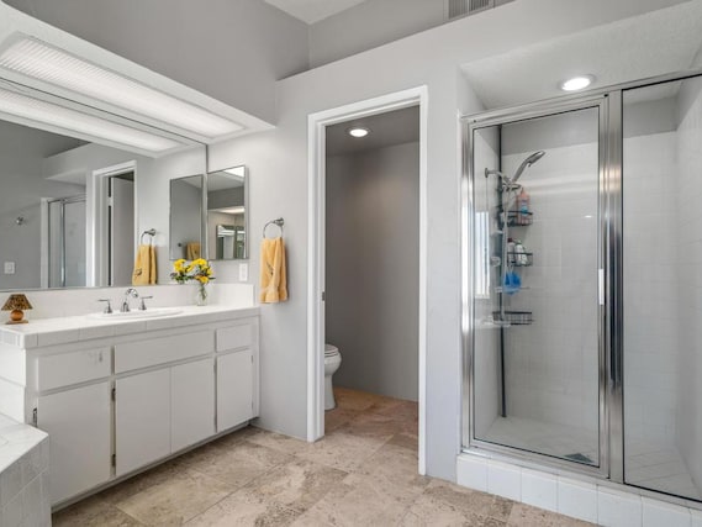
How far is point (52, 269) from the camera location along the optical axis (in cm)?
232

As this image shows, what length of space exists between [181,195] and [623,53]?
9.53 feet

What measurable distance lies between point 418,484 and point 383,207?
2297 millimetres

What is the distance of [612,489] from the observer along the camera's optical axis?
1787mm

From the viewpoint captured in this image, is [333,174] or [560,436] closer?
[560,436]

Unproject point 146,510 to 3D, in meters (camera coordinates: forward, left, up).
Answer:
(1.94, 0.97, -1.17)

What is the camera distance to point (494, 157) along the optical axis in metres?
2.26

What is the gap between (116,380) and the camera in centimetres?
208

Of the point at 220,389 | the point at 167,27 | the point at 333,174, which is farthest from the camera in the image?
the point at 333,174

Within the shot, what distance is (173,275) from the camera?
2.97m

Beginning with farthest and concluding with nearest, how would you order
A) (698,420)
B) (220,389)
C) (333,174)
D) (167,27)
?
(333,174) → (220,389) → (167,27) → (698,420)

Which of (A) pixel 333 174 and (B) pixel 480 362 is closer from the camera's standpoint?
(B) pixel 480 362

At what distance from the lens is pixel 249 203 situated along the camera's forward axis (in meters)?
2.96

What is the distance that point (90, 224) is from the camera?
8.15 ft

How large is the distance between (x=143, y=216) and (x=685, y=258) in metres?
3.17

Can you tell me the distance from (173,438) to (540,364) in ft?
7.14

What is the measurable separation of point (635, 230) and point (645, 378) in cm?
75

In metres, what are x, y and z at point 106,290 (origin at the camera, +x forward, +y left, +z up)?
(2.59, 1.54, -0.17)

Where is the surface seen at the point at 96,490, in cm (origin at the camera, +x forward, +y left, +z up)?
(206, 128, -114)

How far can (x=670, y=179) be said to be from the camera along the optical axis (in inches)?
75.7

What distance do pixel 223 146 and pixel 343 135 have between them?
3.12ft

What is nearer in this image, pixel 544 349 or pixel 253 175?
pixel 544 349

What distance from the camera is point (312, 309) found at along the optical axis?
268 centimetres
